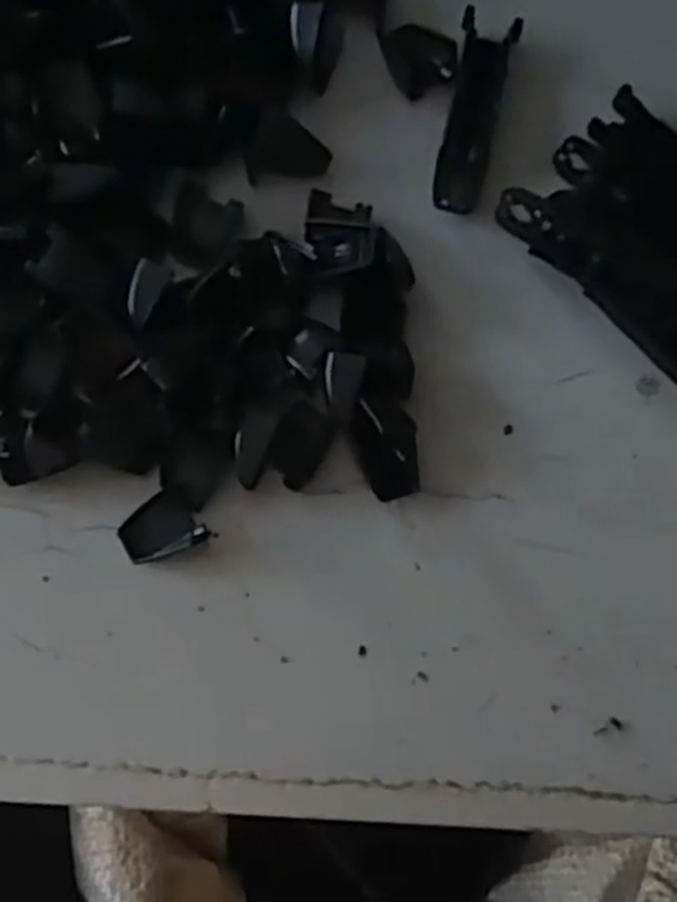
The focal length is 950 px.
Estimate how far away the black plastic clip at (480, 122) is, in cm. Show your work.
Endpoints: (514, 18), (467, 214)
Physical size ≈ 6.3 cm
Size in pixels = √((514 − 467)² + (214 − 18)²) = 202 px
Distance = focal length × physical size / size in pixels = 950 × 6.3 / 202 = 29.6 cm
